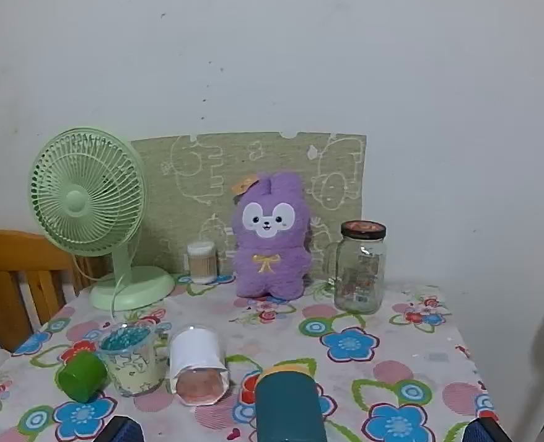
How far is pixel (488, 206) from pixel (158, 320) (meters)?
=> approx. 0.657 m
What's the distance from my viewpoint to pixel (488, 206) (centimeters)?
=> approx. 67.6 cm
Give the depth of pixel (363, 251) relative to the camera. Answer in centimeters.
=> approx. 59.0 cm
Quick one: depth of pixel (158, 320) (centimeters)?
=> approx. 60.7 cm
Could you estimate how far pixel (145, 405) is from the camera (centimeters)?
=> approx. 40.2 cm
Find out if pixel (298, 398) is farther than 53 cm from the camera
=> nope
